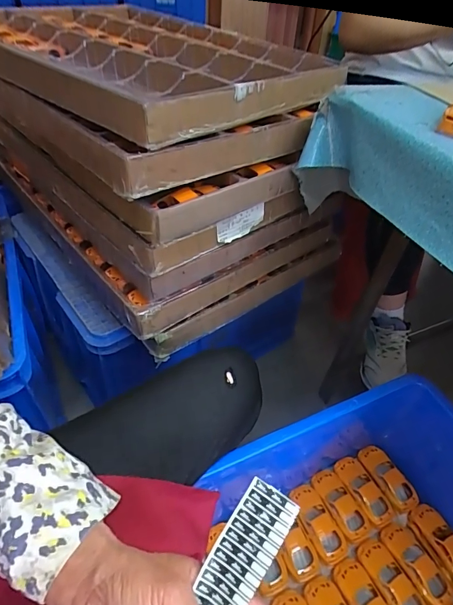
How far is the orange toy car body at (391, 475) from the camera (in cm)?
72.4
